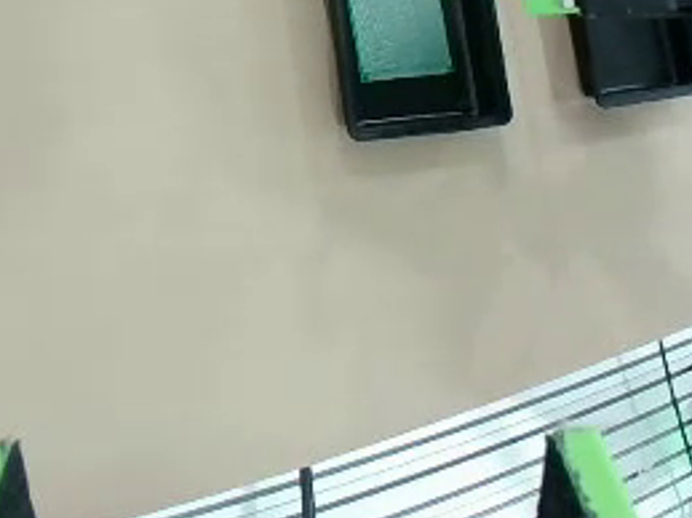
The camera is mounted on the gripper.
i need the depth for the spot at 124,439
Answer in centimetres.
About 59.6 centimetres.
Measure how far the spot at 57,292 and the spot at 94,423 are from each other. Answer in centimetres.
About 8.6 centimetres.
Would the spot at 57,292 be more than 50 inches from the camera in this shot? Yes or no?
No.
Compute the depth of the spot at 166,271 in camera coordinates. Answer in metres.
About 0.610 metres.
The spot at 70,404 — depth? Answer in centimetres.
About 58.1 centimetres.
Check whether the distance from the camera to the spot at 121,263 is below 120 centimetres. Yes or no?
Yes.
